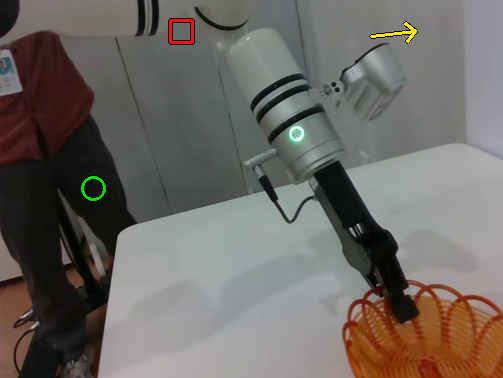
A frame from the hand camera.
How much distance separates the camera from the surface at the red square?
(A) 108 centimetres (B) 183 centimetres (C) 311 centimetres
(B) 183 centimetres
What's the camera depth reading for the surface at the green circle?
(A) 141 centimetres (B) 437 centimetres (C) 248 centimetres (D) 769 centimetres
(A) 141 centimetres
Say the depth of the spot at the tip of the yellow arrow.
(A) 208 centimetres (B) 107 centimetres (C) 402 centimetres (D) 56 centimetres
(B) 107 centimetres
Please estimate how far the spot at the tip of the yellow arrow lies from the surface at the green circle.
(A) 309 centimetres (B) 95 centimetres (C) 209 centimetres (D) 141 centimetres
(B) 95 centimetres
